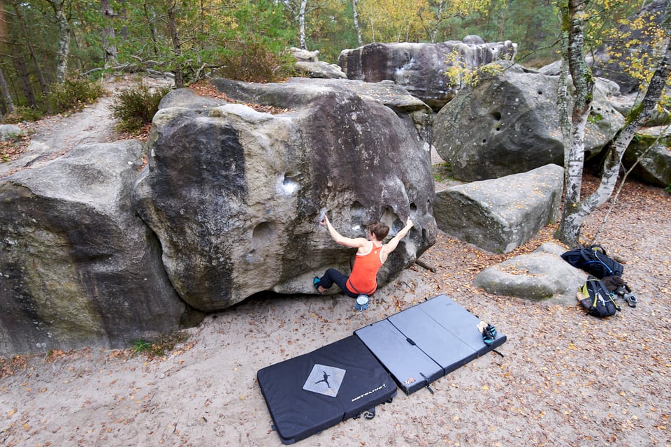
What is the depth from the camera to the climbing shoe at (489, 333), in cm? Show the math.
Edge pixels: (488, 323), (488, 346)
Real span parallel to the image plane: about 32.6 cm
Span in the image = 346 - 323 = 23 px
Focal length: about 340 px
Distance = focal length * real span / span in the image = 340 * 32.6 / 23 = 481.9 cm
